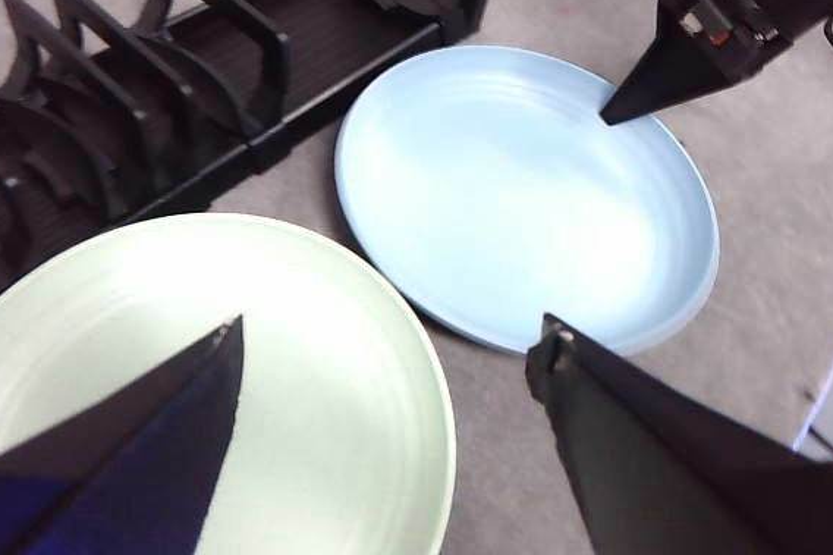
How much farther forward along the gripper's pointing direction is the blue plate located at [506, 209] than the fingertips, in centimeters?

~22.8 centimeters

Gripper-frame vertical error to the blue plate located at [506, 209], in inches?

2.3 inches down

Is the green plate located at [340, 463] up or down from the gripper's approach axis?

down

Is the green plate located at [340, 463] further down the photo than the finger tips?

yes

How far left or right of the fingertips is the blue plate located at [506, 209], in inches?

2.5 inches right

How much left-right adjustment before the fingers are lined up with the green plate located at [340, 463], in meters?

0.021 meters left

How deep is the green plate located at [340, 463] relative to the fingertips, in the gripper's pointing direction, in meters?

~0.106 meters

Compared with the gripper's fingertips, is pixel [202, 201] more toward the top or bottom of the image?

top

